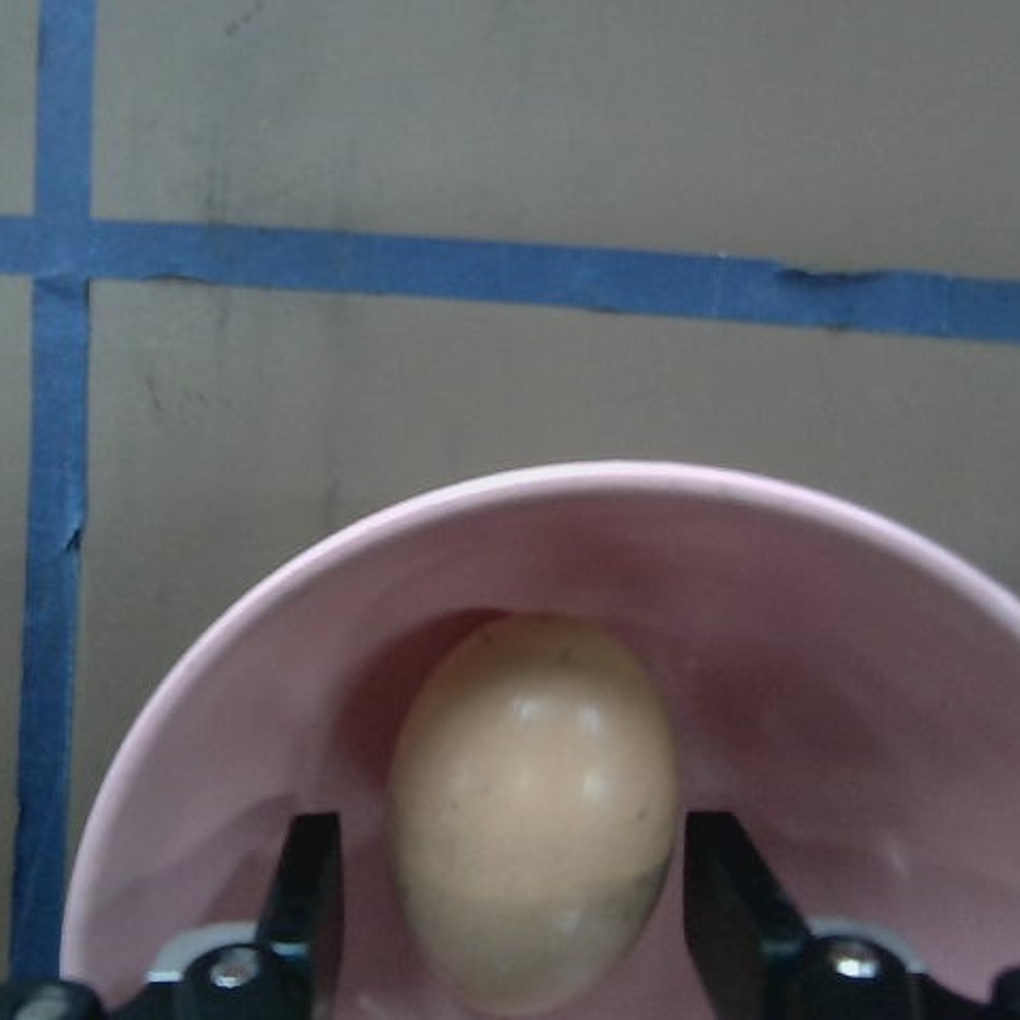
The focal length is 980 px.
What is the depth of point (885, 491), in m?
0.160
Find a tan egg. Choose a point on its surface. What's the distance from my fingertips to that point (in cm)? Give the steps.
Where the fingertips would meet: at (511, 866), depth ≈ 16.0 cm
Tan egg: at (536, 791), depth ≈ 13.2 cm
Ahead = object depth − fingertip depth = 13.2 − 16.0 = -2.8 cm
Right of the fingertips ≈ 0.1 cm
Down from the fingertips ≈ -2.0 cm
Straight-line distance = √(ahead² + right² + down²) = √((-2.8)² + 0.1² + (-2.0)²) = 3.4 cm
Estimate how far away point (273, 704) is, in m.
0.140
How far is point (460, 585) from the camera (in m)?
0.149
